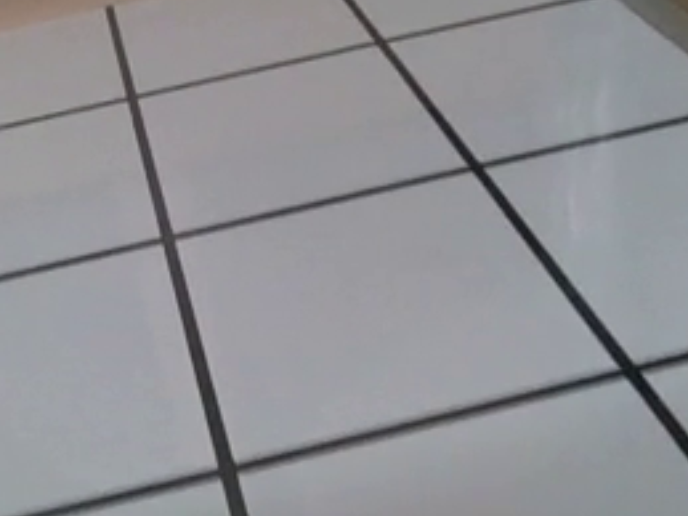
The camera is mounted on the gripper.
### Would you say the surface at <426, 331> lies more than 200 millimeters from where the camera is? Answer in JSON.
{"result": true}

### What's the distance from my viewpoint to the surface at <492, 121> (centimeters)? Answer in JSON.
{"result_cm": 36}

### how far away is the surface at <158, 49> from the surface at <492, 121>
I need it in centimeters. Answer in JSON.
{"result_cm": 15}

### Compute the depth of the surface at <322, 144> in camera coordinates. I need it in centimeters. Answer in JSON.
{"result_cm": 36}

